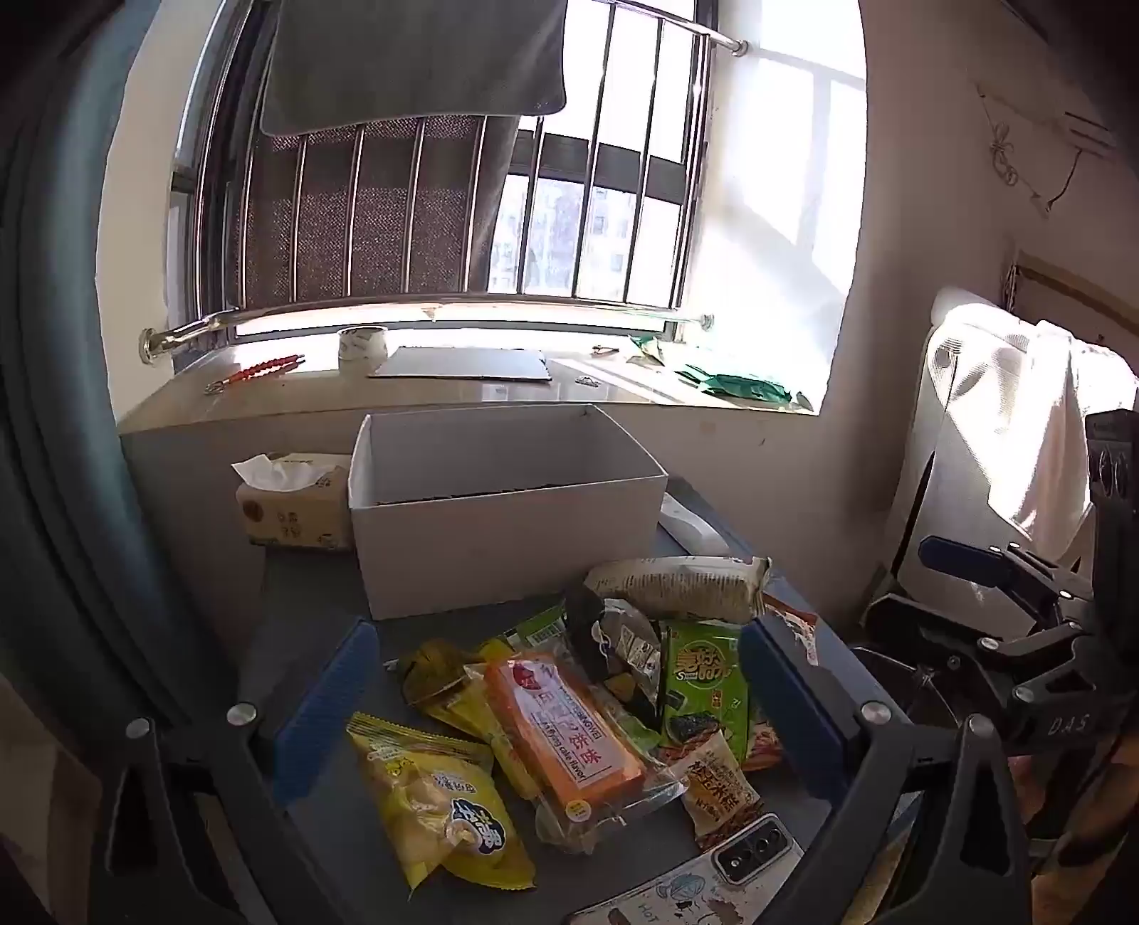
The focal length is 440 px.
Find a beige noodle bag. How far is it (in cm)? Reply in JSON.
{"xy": [676, 587], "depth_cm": 34.5}
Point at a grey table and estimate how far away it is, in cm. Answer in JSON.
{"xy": [306, 612], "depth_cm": 35.1}
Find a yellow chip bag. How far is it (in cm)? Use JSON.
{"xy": [441, 811], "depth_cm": 17.4}
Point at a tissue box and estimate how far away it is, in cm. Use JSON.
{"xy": [292, 505], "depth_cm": 39.0}
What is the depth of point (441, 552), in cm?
34.7
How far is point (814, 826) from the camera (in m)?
0.21
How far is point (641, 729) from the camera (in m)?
0.27
